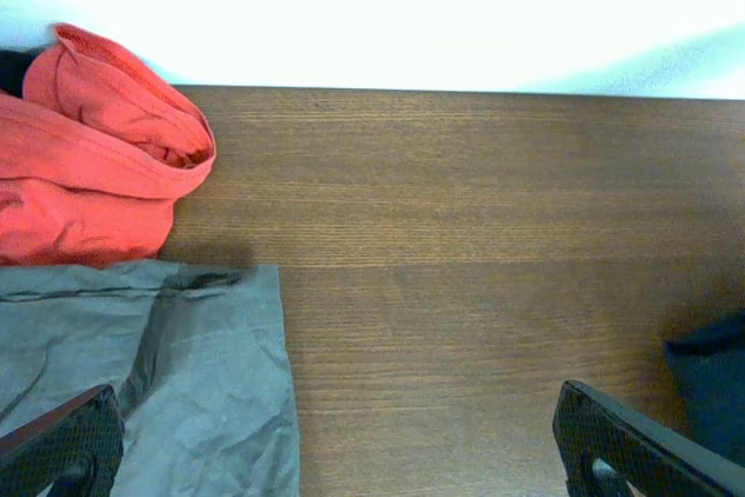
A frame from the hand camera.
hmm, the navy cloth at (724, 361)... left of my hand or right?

Easy: right.

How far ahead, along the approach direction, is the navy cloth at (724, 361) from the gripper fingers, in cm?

About 19.0 centimeters along the axis.

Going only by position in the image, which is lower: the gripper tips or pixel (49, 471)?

In the image, pixel (49, 471) appears lower than the gripper tips.

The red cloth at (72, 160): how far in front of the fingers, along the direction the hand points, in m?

Approx. 0.220 meters.

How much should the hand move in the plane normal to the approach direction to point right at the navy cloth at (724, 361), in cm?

The sideways and vertical offset from the gripper's axis to the navy cloth at (724, 361) is 28.6 centimeters to the right and 14.7 centimeters down.

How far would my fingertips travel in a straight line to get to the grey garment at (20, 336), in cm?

I estimate 25.0 centimeters.

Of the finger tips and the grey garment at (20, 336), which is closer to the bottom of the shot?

The finger tips are closer to the bottom edge than the grey garment at (20, 336).

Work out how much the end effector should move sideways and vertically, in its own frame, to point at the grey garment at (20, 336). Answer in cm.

Go 18.8 centimeters to the left and 8.8 centimeters down.

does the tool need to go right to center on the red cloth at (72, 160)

nope

